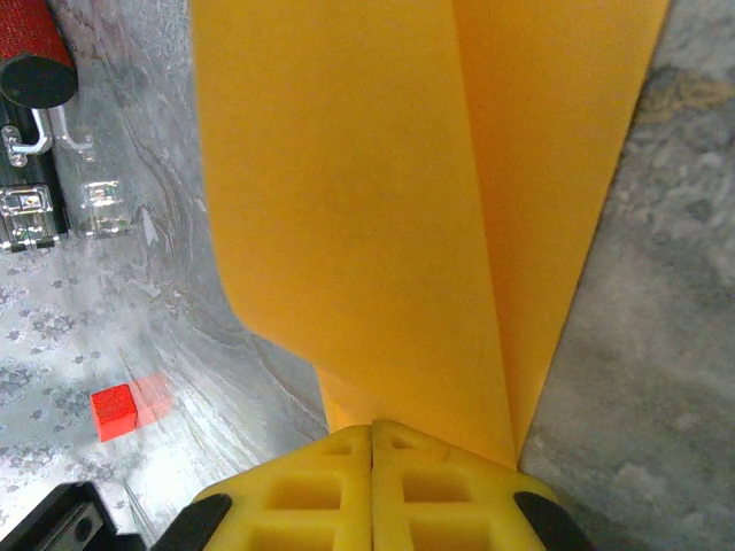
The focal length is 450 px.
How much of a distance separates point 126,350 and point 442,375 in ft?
1.15

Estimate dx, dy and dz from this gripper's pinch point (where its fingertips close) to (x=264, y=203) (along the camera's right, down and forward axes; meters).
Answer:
(-0.027, -0.054, 0.020)

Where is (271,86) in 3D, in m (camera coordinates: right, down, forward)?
(-0.021, -0.041, 0.098)

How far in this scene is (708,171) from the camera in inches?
1.69

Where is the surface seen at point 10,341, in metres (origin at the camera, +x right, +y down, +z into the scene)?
(-0.495, 0.091, 0.613)

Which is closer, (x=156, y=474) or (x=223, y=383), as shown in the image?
(x=223, y=383)

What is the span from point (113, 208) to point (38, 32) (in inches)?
4.01

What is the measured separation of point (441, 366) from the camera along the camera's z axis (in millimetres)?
76

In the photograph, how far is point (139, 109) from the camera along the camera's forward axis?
18.1 centimetres

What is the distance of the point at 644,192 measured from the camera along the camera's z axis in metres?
0.05

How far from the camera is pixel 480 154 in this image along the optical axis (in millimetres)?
62

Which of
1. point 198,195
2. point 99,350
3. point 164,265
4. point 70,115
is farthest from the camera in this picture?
point 99,350

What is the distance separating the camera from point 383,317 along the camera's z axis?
86mm

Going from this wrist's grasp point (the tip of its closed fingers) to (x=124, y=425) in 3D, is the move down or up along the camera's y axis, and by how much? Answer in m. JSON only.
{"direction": "down", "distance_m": 0.098}

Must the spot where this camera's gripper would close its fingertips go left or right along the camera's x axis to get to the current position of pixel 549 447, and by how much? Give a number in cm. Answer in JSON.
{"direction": "right", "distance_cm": 2.5}

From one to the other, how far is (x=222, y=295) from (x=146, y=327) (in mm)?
148

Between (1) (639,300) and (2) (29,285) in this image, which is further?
(2) (29,285)

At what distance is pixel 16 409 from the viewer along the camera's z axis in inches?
24.12

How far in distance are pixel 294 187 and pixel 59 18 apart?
0.873 feet

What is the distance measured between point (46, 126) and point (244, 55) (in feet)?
1.27

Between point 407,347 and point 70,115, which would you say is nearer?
point 407,347

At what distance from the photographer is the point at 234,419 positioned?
0.582 ft

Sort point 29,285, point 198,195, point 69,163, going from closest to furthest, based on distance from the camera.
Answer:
point 198,195
point 69,163
point 29,285

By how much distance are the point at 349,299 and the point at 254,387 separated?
2.97 inches

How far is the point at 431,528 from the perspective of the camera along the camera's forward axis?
0.191 ft

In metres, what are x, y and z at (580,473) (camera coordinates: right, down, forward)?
(0.029, 0.027, 0.061)

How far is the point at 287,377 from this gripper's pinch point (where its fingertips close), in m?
0.04
